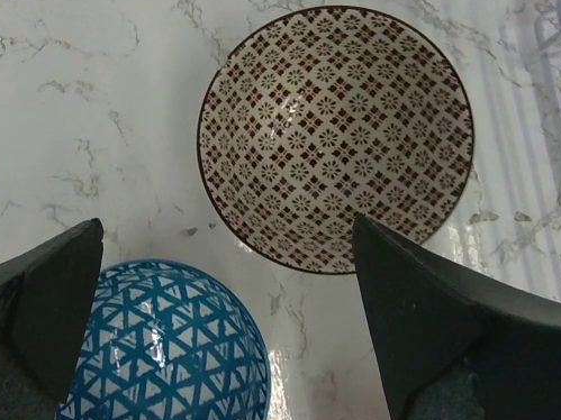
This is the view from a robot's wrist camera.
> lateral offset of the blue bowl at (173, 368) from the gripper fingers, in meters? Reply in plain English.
The TCP must translate sideways to align with the blue bowl at (173, 368), by 0.022 m left.
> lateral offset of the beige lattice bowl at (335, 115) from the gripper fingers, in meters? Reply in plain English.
The TCP must translate sideways to align with the beige lattice bowl at (335, 115), by 0.058 m right.
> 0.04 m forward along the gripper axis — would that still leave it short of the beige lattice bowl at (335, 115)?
yes
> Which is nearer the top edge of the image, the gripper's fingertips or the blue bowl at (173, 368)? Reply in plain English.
The gripper's fingertips are nearer the top of the image than the blue bowl at (173, 368).
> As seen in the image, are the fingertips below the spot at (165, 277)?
No.
